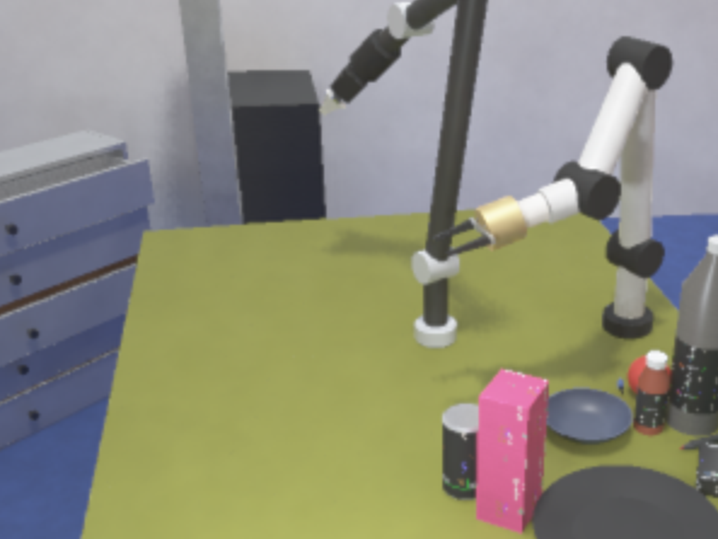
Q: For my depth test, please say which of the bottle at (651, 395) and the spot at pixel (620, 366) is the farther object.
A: spot at pixel (620, 366)
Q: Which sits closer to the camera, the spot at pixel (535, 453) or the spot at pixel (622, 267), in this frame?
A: spot at pixel (535, 453)
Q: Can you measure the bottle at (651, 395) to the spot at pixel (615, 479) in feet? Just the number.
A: 0.5
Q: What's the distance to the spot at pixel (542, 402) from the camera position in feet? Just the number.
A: 3.9
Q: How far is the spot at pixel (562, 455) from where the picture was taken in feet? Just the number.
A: 4.5
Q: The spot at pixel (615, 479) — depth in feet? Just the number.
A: 4.2
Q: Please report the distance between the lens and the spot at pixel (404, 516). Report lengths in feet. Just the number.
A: 4.2
